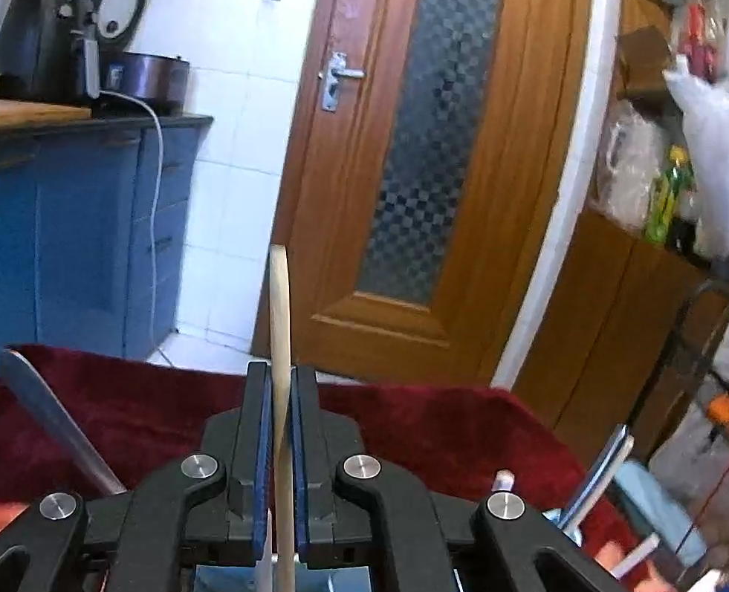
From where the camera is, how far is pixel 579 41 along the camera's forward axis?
3.883 feet

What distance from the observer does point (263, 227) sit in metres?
1.44

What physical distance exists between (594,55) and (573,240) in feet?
1.98

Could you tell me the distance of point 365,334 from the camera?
5.007ft

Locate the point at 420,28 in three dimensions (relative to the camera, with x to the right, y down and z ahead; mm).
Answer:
(196, -778, 1187)

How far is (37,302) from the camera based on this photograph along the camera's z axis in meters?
0.70

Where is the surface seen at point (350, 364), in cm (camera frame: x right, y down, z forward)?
(-4.5, 23.5, 156.9)

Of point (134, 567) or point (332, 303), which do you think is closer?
point (134, 567)

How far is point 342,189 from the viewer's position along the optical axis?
4.478ft

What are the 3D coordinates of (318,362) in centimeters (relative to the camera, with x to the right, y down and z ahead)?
(-15.5, 23.1, 156.8)

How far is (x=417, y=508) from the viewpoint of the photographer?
74 mm

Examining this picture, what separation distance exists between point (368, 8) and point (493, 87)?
1.446ft

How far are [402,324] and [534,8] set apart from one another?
111.5 cm

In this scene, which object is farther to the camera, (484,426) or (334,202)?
(334,202)

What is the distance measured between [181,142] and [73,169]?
0.52 meters

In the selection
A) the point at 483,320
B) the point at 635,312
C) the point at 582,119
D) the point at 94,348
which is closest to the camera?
the point at 635,312

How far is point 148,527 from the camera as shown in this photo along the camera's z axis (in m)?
0.06

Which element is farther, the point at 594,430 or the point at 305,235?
the point at 305,235

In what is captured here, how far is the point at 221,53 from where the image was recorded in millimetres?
1230

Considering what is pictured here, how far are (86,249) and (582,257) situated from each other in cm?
126.3

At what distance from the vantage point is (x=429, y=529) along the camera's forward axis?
0.07 m

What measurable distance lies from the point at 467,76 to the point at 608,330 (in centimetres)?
82.0

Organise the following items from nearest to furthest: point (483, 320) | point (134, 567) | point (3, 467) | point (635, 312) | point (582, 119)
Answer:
point (134, 567), point (3, 467), point (635, 312), point (582, 119), point (483, 320)
